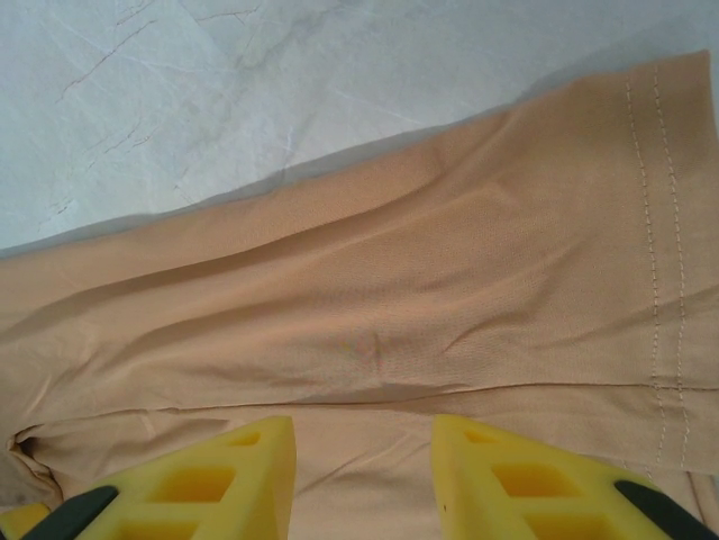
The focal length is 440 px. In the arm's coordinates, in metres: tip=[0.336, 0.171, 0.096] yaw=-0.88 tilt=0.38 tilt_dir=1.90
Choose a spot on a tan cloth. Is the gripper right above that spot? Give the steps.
Tan cloth: pixel (382, 305)
Where the gripper would land: (439, 295)
Error right in the image ≈ -0.023 m
Error up in the image ≈ -0.007 m
Image right, in the arm's axes = (cos(yaw), sin(yaw)) = (cos(-0.88), sin(-0.88)) = (0.637, -0.771)
Image up, in the arm's axes = (-sin(yaw), cos(yaw)) = (0.771, 0.637)
Move = error right × image right + error up × image up = -0.023 × (0.637, -0.771) + (-0.007) × (0.771, 0.637) = (-0.020, 0.013) m
New position = tip + move = (0.336, 0.171) + (-0.020, 0.013) = (0.316, 0.184) m
Length of the move = √((-0.020)² + 0.013²) = 0.024 m
Lined up (within 0.02 m)? 0.024 ≥ 0.02, so no
